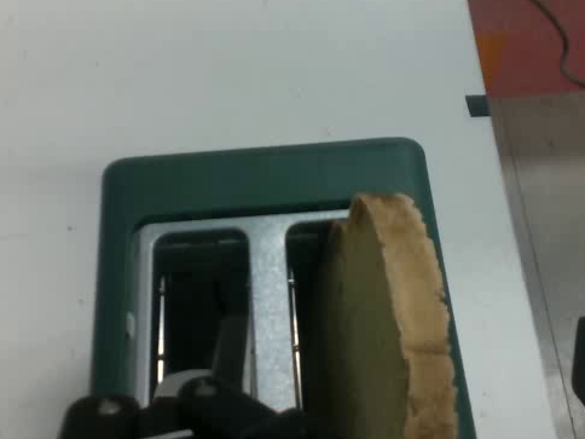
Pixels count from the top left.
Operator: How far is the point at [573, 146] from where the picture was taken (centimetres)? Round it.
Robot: 115 cm
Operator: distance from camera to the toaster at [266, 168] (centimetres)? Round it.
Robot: 28 cm
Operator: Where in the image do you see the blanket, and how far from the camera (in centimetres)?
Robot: I can't spot any blanket.
